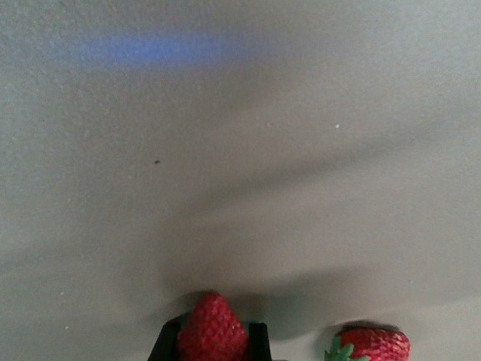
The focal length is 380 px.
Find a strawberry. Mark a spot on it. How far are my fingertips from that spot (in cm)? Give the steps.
Where the fingertips would meet: at (214, 343), depth ≈ 16.4 cm
Strawberry: at (212, 343), depth ≈ 13.4 cm
Forward = object depth − fingertip depth = 13.4 − 16.4 = -3.0 cm
Right of the fingertips ≈ 0.1 cm
Down from the fingertips ≈ -1.1 cm
Straight-line distance = √(forward² + right² + down²) = √((-3.0)² + 0.1² + (-1.1)²) = 3.2 cm
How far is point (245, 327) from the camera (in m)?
0.16
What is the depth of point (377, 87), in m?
0.10
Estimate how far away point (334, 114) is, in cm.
10.9
